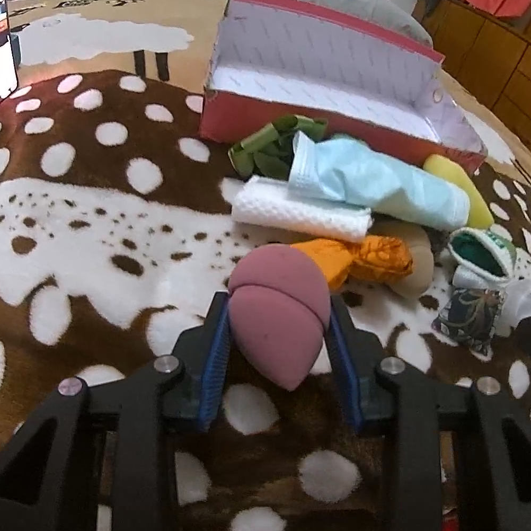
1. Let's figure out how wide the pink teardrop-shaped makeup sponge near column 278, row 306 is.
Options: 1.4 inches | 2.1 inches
1.4 inches
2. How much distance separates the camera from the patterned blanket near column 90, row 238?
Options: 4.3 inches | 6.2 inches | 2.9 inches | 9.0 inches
6.2 inches
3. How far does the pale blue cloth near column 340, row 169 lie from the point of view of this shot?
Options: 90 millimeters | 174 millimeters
174 millimeters
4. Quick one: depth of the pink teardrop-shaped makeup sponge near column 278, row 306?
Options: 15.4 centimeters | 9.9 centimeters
9.9 centimeters
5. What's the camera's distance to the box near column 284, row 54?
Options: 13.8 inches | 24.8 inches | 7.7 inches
13.8 inches
